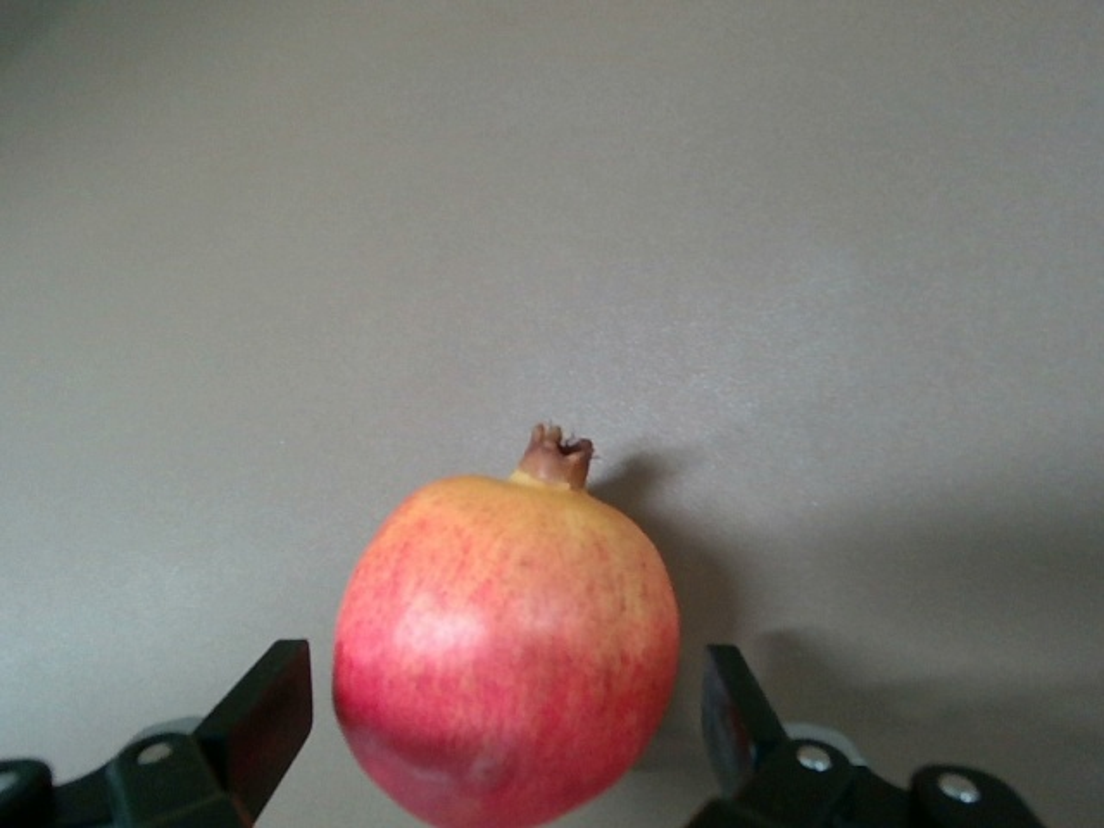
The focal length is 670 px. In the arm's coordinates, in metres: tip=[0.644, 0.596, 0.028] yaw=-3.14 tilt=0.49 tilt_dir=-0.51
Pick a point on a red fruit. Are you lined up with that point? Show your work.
Red fruit: at (508, 647)
Going straight down, the gripper lands at: (512, 659)
Error right in the image ≈ 0.020 m
Error up in the image ≈ 0.013 m
Image right, in the arm's axes = (cos(yaw), sin(yaw)) = (cos(-3.14), sin(-3.14)) = (-1.000, -0.002)
Image up, in the arm's axes = (-sin(yaw), cos(yaw)) = (0.002, -1.000)
Move = error right × image right + error up × image up = 0.020 × (-1.000, -0.002) + 0.013 × (0.002, -1.000) = (-0.020, -0.013) m
New position = tip + move = (0.644, 0.596) + (-0.020, -0.013) = (0.624, 0.583) m
Length of the move = √((-0.020)² + (-0.013)²) = 0.024 m
Lined up (within 0.02 m)? 0.024 ≥ 0.02, so no
